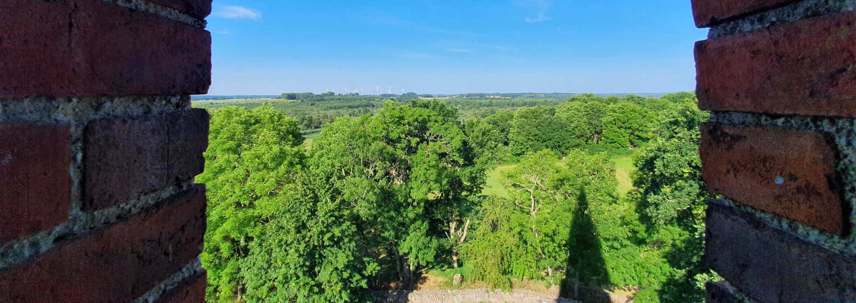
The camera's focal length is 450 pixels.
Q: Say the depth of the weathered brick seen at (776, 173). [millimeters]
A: 368
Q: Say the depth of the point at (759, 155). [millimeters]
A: 373
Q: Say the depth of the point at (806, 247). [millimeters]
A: 364
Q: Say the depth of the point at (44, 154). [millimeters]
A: 351
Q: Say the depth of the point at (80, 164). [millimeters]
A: 356
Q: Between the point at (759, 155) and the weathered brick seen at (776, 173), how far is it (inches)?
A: 0.7
